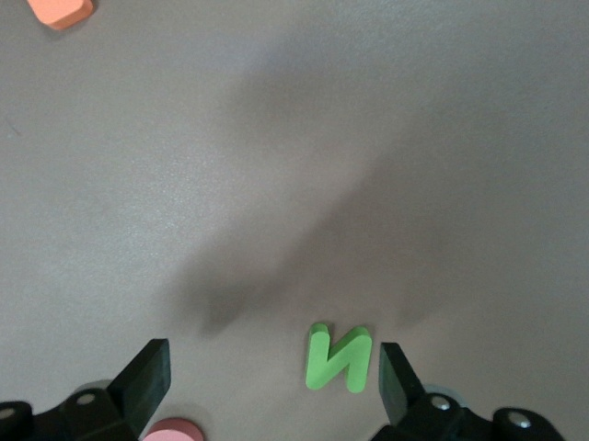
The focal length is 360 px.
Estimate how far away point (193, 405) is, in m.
0.18
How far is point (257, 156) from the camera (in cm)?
15.9
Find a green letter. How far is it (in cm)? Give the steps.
Position in the image: (351, 353)
Endpoints: (308, 355), (369, 360)
Apparent size = √((369 - 308)² + (360 - 355)²) = 61 px
True size ≈ 3.0 cm
Distance from the camera = focal length × true size / apparent size = 360 × 3.0 / 61 = 17.7 cm
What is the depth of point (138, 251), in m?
0.17
